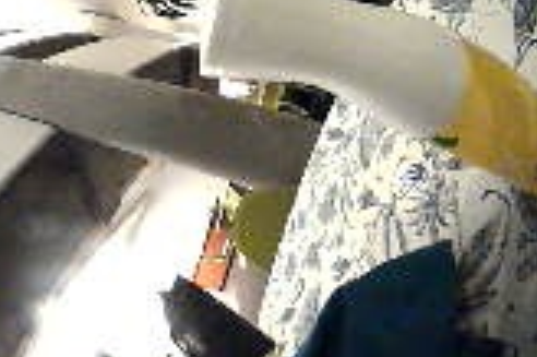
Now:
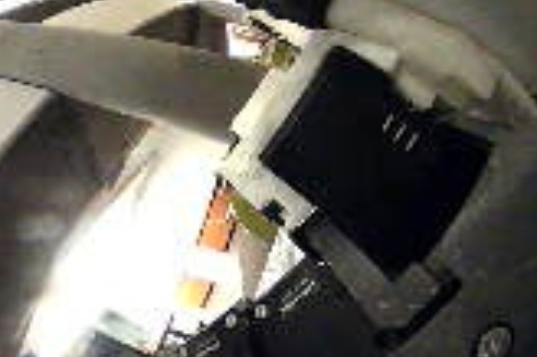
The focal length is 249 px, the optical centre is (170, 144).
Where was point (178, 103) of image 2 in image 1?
[177, 142]
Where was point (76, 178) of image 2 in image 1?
[76, 209]
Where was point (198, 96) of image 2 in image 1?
[195, 133]
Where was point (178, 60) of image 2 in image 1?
[178, 101]
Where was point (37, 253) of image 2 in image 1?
[35, 285]
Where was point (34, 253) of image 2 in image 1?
[31, 284]
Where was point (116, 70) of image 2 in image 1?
[118, 108]
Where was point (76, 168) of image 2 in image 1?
[76, 200]
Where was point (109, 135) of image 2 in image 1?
[109, 169]
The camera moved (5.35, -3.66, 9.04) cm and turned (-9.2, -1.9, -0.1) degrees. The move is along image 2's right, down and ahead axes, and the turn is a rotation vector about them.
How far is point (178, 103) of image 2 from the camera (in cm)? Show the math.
Match in image 1: (177, 142)
Lens distortion: small
Corrected for the turn = (177, 142) rotated by (9.2, 1.9, 0.1) degrees = (185, 102)
Parallax in x = 185 - 178 = 7 px, too small to triangulate
Depth ≈ 171.7 cm
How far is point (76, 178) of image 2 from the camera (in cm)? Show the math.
Match in image 1: (76, 209)
Lens distortion: too large to triangulate
Depth ≈ 267.9 cm
